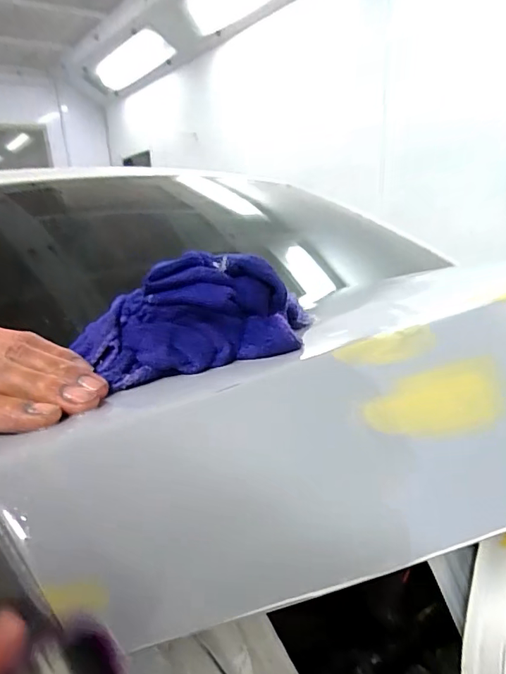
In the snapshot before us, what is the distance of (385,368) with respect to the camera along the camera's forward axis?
23.9 centimetres

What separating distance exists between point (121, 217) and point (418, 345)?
1.149 metres

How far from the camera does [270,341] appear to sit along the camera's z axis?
0.799ft

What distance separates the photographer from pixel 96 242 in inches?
50.76

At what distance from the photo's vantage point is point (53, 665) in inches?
4.45

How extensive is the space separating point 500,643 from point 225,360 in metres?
0.230

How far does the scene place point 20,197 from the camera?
1.241 m

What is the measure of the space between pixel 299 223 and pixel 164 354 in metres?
1.268

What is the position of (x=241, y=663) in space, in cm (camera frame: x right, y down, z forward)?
(-0.7, 16.9, 22.8)

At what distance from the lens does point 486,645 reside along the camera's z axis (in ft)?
0.882

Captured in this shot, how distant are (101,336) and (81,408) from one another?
6.9 centimetres

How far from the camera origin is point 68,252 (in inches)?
50.97

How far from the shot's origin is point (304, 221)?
1.449 meters

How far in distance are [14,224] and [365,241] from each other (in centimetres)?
93.7

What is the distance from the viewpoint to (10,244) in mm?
1272

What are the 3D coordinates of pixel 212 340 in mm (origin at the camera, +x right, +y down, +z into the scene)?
(-23, 3, 246)

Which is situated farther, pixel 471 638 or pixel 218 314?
pixel 471 638

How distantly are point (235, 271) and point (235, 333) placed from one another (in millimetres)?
32

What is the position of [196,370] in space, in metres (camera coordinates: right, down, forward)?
(-0.031, 0.018, 0.242)
